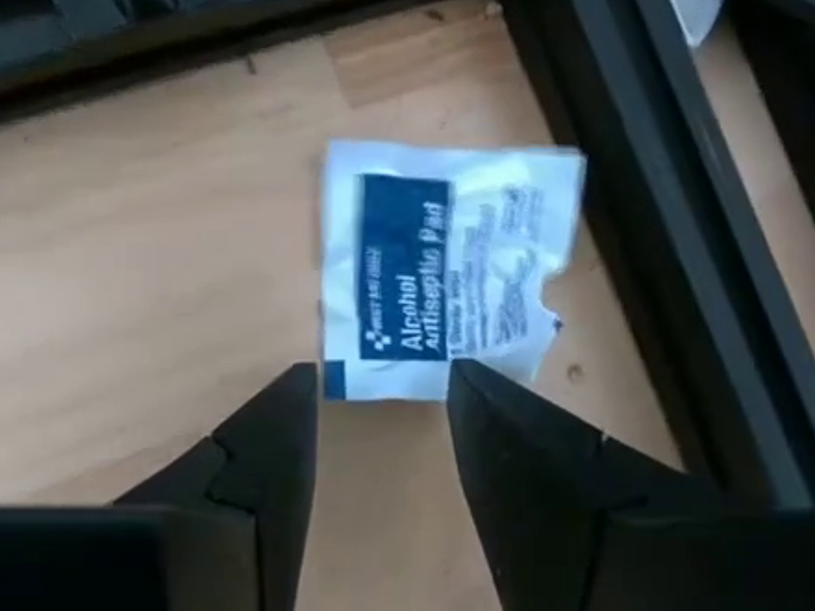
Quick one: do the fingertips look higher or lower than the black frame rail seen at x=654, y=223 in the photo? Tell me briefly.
The fingertips are lower in the photo.
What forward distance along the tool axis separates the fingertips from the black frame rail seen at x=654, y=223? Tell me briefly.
Roughly 1.3 cm.
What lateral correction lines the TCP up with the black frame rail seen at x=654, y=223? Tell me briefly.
Best guess: 5.2 cm to the right.
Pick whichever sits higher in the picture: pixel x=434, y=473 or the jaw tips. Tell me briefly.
In the picture, the jaw tips appear higher than pixel x=434, y=473.
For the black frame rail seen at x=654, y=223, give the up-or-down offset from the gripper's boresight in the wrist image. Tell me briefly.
2.7 cm up in the wrist view.
